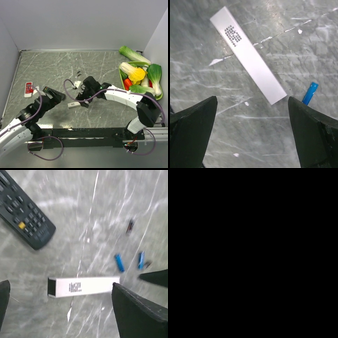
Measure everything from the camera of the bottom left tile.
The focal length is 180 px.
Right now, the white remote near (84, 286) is 15.1 cm from the gripper tips.
